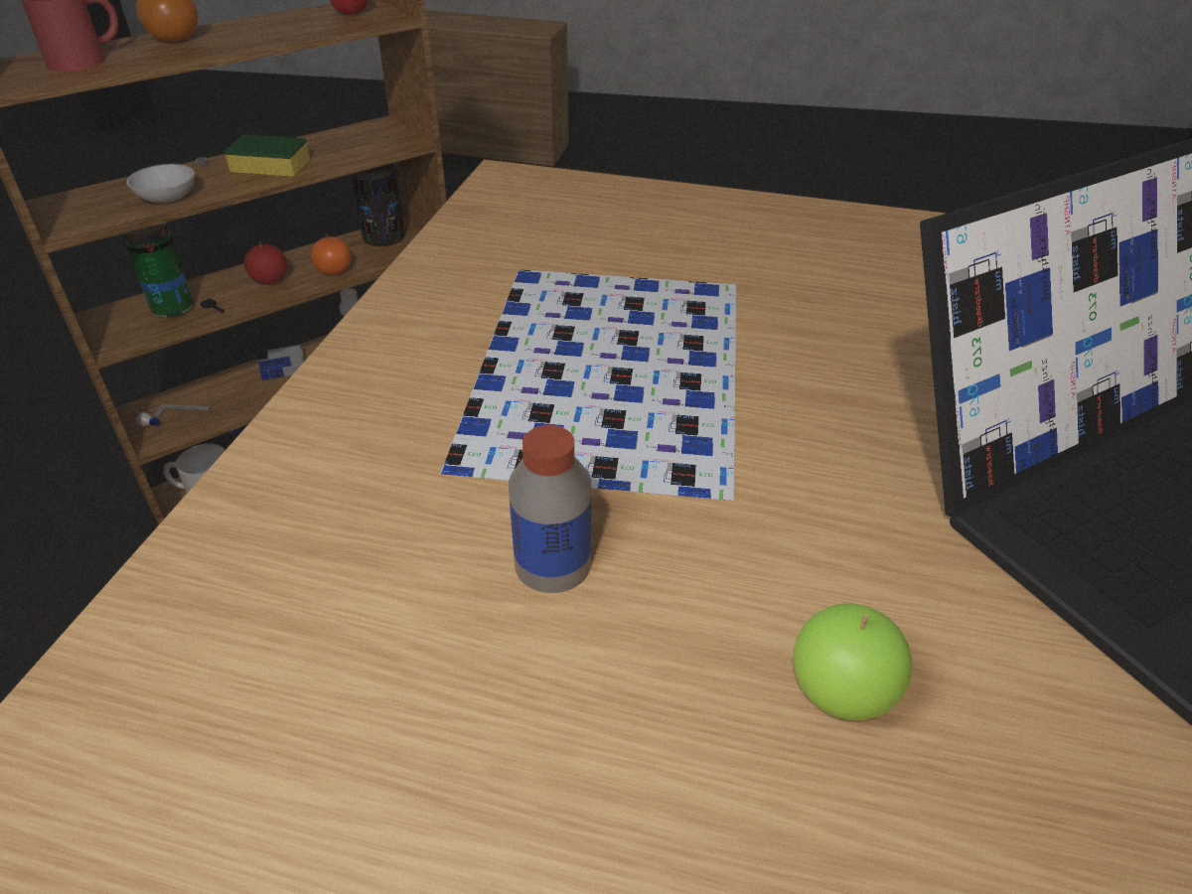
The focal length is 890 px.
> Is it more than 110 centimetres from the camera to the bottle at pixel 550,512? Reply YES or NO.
NO
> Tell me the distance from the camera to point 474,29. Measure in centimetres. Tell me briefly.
Roughly 263.0 centimetres.
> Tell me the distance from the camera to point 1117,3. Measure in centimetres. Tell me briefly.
289.2 centimetres from the camera.
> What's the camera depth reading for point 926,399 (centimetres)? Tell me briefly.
Roughly 71.1 centimetres.
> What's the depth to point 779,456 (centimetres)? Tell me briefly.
Looks like 65.8 centimetres.
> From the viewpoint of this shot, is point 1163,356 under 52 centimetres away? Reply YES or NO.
NO
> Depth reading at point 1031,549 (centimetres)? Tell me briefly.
Close to 57.2 centimetres.
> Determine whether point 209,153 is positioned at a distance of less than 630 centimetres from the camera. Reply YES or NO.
YES
